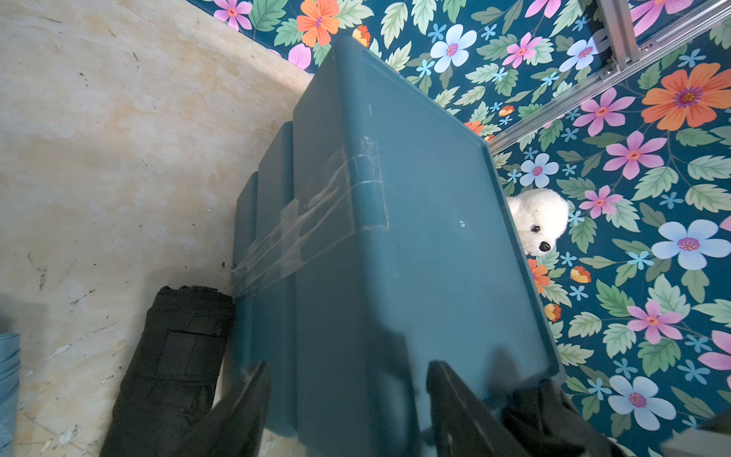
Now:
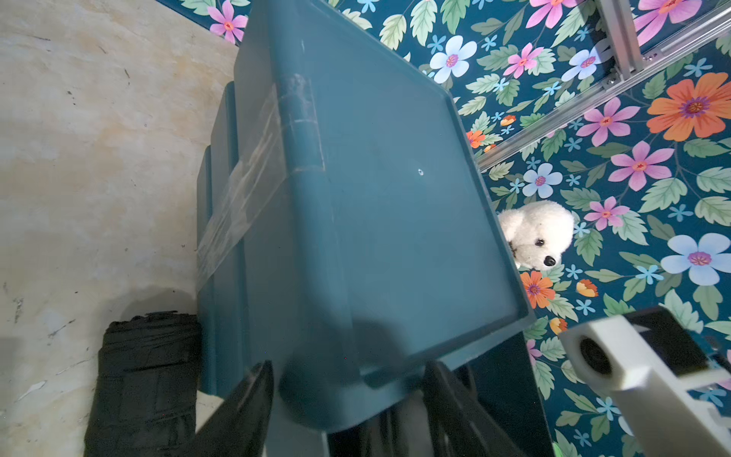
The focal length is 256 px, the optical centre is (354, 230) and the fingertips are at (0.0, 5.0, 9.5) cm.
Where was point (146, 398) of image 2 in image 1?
[181, 360]
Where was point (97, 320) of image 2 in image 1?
[115, 290]
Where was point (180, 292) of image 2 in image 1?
[191, 267]
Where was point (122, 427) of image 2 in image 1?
[156, 381]
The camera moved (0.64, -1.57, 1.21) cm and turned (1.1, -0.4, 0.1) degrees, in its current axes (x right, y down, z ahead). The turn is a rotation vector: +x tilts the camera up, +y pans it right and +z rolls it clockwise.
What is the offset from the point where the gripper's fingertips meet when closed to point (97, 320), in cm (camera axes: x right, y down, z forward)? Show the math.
Same point in image 1: (115, 290)
Lens distortion: small, but non-square pixels can throw off triangulation
Depth ≈ 21.1 cm
Right of the camera ≈ -21.3 cm
Down from the camera ≈ 7.0 cm
Offset = (right, down, depth) - fingertips = (-21.3, 7.0, 21.1) - (0.0, 5.0, 9.5) = (-21.3, 2.0, 11.6) cm
Between the fingers? no
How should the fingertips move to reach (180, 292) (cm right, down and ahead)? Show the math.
Same point in image 1: (191, 267)
Lens distortion: small, but non-square pixels can throw off triangulation
Depth ≈ 25.0 cm
Right of the camera ≈ -17.0 cm
Down from the camera ≈ 5.7 cm
Offset = (right, down, depth) - fingertips = (-17.0, 5.7, 25.0) - (0.0, 5.0, 9.5) = (-17.0, 0.7, 15.5) cm
Between the fingers? no
